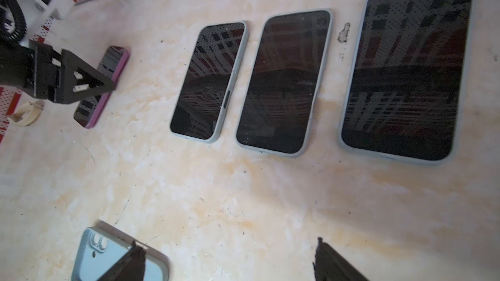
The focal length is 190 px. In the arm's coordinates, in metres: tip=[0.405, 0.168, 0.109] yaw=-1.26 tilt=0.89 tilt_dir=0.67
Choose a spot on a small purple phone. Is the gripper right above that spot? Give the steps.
Small purple phone: pixel (114, 61)
Where the gripper would land: (269, 244)
Offset right in the picture: about -0.247 m
Offset up in the picture: about 0.273 m
Picture right, in the arm's axes = (cos(yaw), sin(yaw)) = (cos(-1.26), sin(-1.26)) = (0.306, -0.952)
Picture up, in the arm's axes = (-sin(yaw), cos(yaw)) = (0.952, 0.306)
Move = offset right * picture right + offset up * picture up = -0.247 * (0.306, -0.952) + 0.273 * (0.952, 0.306) = (0.184, 0.319) m
Goal = tip + move = (0.405, 0.168) + (0.184, 0.319) = (0.589, 0.487) m
Distance to move = sqrt(0.184^2 + 0.319^2) = 0.368 m
Lined up (within 0.02 m)? 0.368 >= 0.02, so no
